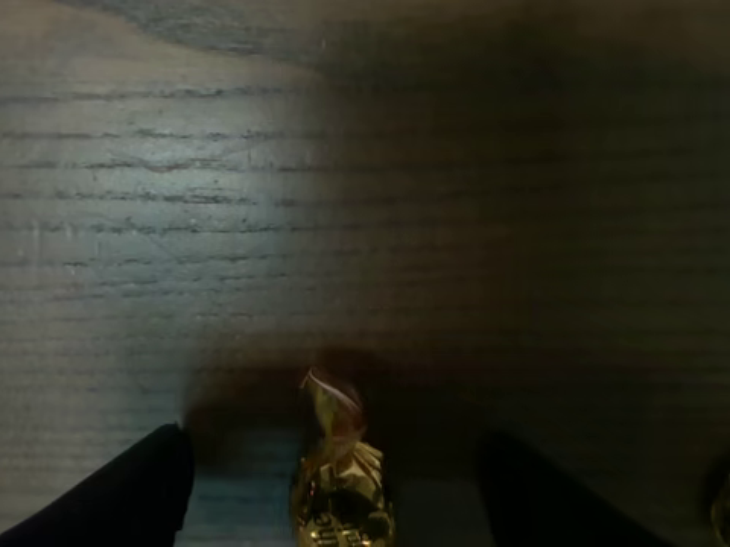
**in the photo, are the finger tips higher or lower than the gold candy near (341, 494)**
Higher.

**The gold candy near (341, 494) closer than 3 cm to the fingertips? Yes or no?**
Yes.

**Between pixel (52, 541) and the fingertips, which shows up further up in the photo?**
The fingertips.

